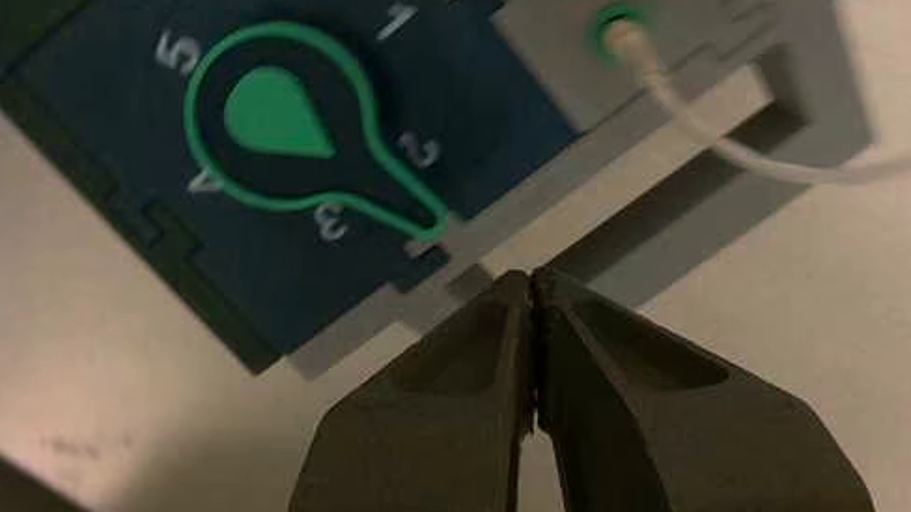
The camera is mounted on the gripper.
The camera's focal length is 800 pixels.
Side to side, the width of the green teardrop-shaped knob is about 0.8 inches.
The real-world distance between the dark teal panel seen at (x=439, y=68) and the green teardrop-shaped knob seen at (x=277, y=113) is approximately 1.6 inches.
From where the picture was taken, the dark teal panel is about 7.6 inches away.
